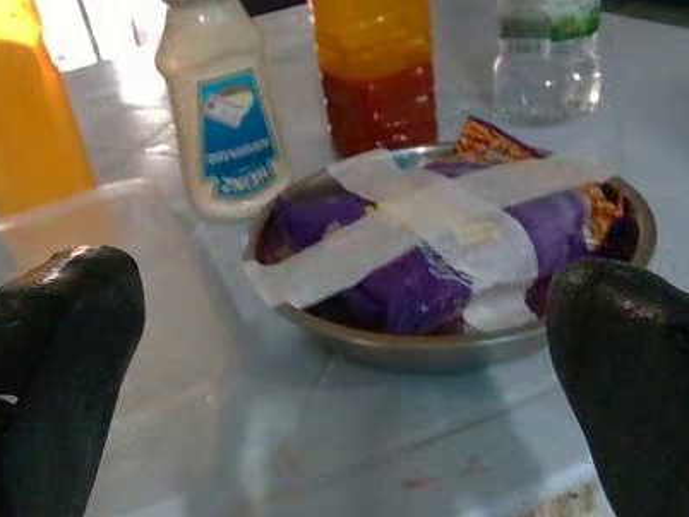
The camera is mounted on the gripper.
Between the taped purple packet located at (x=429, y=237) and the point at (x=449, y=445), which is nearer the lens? the point at (x=449, y=445)
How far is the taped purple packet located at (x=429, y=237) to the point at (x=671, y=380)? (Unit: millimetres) 194 mm
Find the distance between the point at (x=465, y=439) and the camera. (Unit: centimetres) 22.4 cm
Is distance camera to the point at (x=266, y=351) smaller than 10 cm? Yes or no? no
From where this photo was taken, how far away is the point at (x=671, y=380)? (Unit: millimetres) 73 mm
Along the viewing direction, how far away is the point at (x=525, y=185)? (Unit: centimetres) 29.0 cm
